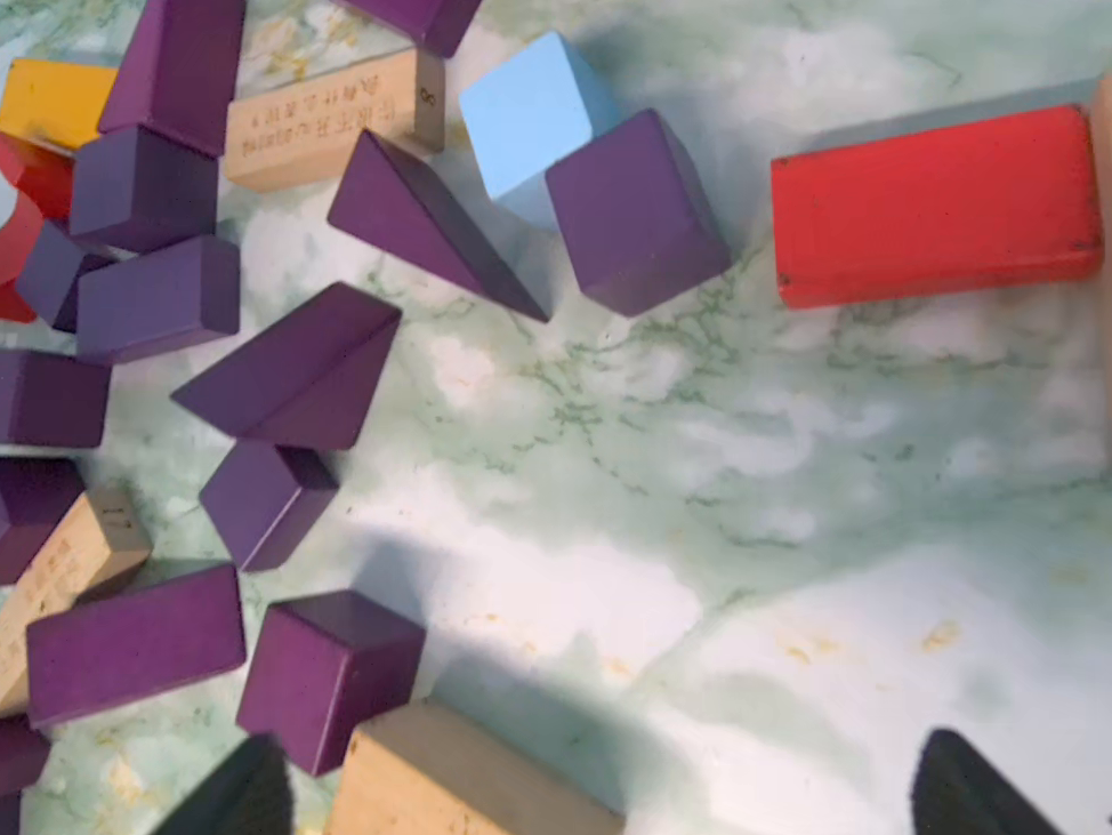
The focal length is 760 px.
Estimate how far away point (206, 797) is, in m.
0.08
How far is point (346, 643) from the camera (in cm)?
17.8
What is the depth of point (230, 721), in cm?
22.2
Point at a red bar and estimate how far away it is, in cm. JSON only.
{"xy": [960, 208], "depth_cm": 15.2}
